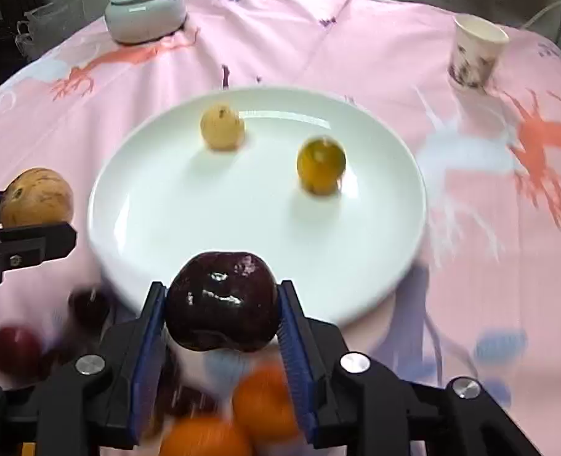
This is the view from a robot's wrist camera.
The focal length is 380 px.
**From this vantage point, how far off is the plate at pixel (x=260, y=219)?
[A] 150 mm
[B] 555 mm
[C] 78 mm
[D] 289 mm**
D

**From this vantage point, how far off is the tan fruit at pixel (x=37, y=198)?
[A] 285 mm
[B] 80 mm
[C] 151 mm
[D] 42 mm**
C

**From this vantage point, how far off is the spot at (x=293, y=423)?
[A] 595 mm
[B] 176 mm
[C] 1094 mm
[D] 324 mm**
B

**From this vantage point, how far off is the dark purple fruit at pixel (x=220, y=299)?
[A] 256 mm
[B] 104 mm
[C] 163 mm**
B

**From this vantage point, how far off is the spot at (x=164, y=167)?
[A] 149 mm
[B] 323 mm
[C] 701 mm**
B

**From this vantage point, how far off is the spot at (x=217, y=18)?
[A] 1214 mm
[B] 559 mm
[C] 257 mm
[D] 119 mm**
B

